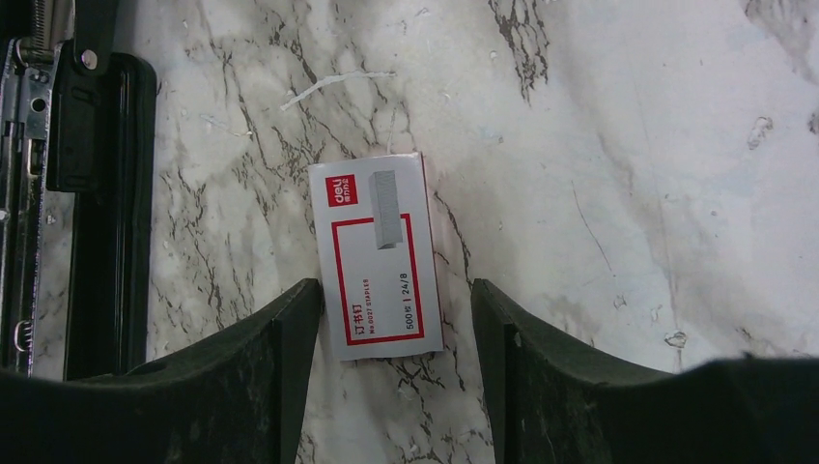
| the white-and-red packet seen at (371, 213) fingertip range | 2.8 cm |
